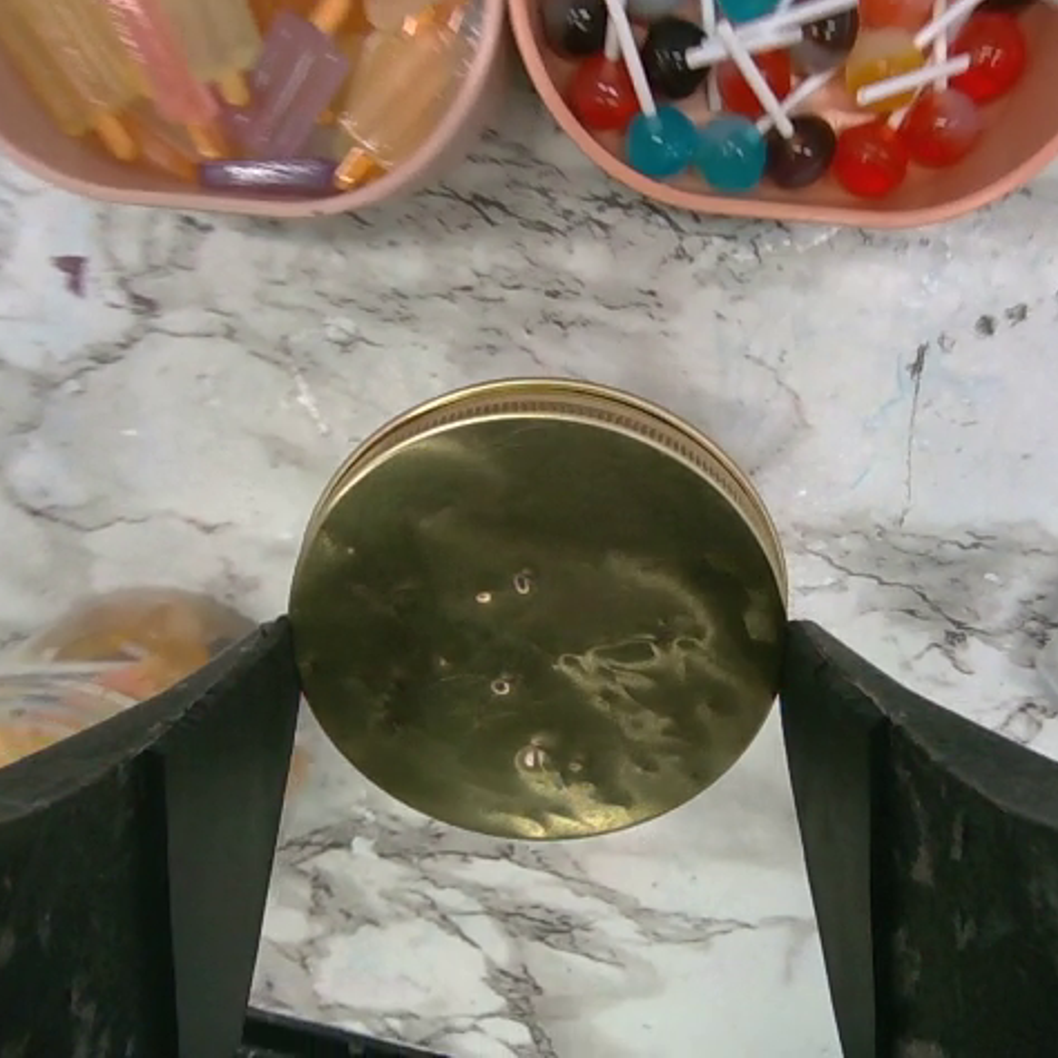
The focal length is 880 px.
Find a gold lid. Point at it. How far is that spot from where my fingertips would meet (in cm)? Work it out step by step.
Where the fingertips would meet: pixel (552, 643), depth: about 14.9 cm
Gold lid: pixel (539, 601), depth: about 14.0 cm
Forward = object depth - fingertip depth = 14.0 - 14.9 = -0.9 cm
Right of the fingertips: about -0.2 cm
Down from the fingertips: about -0.8 cm
Distance = sqrt(forward^2 + right^2 + down^2) = sqrt((-0.9)^2 + (-0.2)^2 + (-0.8)^2) = 1.2 cm
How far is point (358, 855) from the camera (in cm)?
25.3
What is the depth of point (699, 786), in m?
0.152
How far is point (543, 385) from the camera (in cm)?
13.9
